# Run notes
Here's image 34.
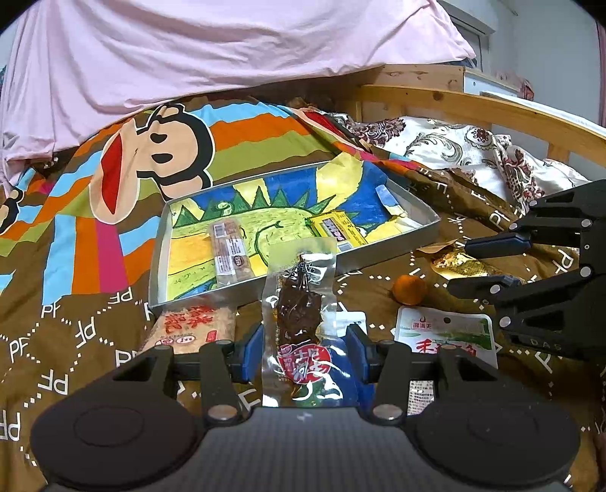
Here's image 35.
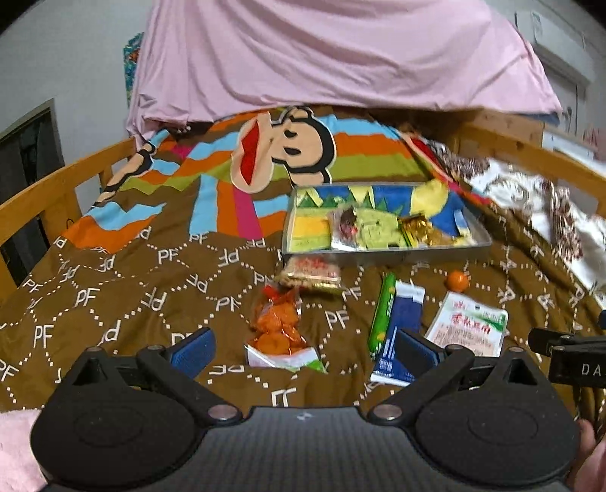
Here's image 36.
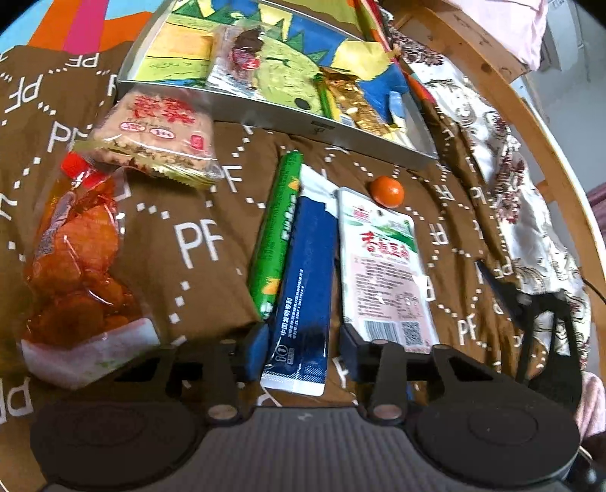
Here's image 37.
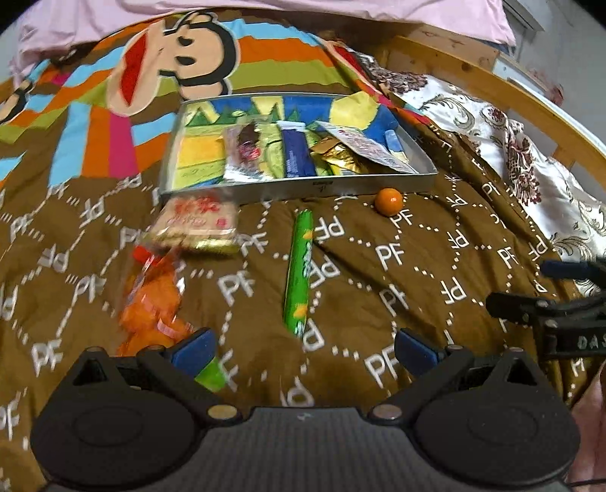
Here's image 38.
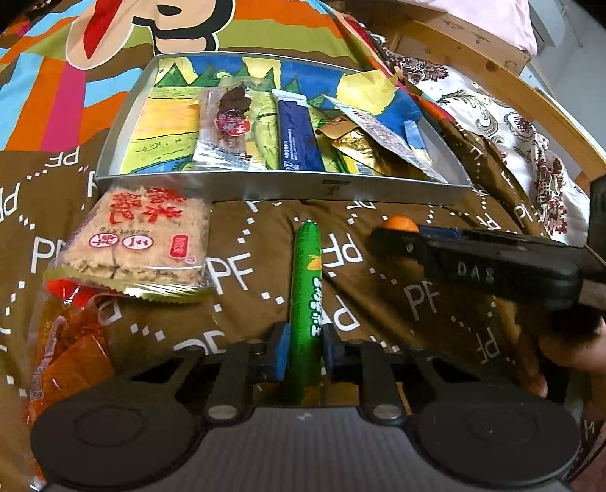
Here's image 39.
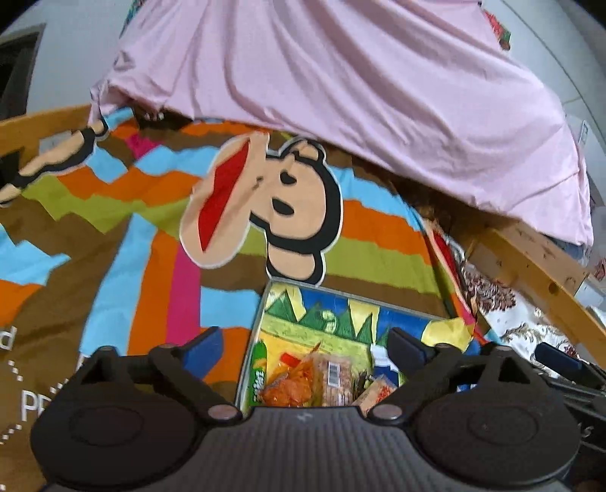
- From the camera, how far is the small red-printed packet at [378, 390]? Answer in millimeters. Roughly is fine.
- ~263 mm
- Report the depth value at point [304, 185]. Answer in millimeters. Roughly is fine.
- ~519 mm
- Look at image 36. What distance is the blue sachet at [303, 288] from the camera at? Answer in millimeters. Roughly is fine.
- ~176 mm
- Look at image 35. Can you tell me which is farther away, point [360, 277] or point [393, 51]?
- Point [393, 51]
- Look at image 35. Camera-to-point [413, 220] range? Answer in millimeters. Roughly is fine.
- ~473 mm
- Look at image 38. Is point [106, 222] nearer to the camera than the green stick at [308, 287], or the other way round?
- Point [106, 222]
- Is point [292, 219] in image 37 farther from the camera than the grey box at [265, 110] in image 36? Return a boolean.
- True
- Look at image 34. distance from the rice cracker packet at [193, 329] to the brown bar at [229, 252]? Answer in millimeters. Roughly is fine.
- ~115 mm
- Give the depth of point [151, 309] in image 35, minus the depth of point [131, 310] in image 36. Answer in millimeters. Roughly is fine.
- 159 mm
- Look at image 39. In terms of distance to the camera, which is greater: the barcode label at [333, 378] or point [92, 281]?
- The barcode label at [333, 378]
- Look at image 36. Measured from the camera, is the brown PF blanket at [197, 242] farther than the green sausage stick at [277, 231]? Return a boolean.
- False
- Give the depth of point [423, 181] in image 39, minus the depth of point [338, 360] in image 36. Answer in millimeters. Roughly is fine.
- 441 mm
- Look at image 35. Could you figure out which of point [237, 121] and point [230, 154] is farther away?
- Point [237, 121]
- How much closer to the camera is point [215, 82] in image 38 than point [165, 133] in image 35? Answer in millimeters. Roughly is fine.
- 473 mm
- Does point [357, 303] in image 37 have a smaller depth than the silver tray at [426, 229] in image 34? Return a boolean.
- True
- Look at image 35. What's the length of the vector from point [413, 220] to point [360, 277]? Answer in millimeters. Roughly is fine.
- ~169 mm
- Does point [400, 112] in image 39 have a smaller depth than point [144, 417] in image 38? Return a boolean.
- False
